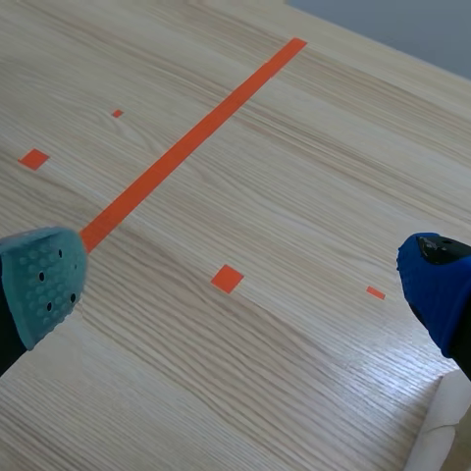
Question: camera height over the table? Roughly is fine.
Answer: 28 cm

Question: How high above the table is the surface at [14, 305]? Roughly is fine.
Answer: 19 cm

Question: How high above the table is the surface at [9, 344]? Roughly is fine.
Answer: 19 cm

